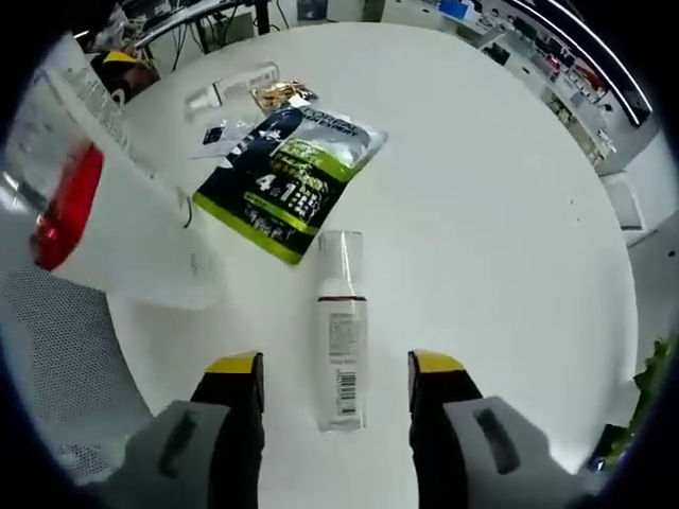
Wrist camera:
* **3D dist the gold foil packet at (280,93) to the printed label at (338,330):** 10 inches
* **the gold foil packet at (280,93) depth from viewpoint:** 8 inches
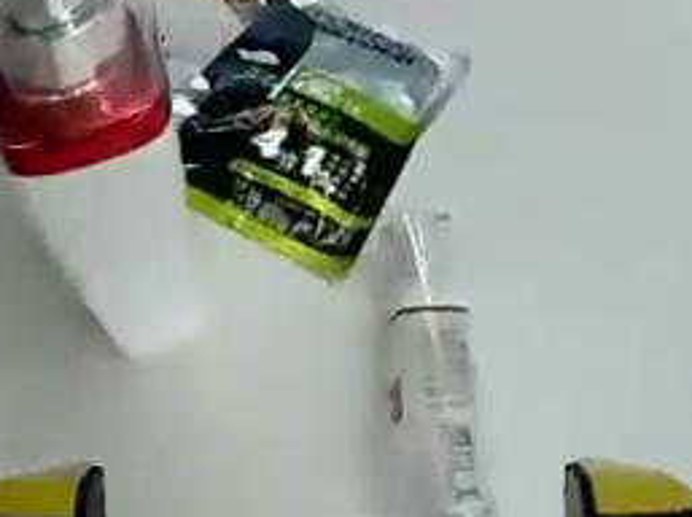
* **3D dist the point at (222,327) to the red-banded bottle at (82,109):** 5 inches
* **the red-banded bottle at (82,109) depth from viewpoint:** 4 inches
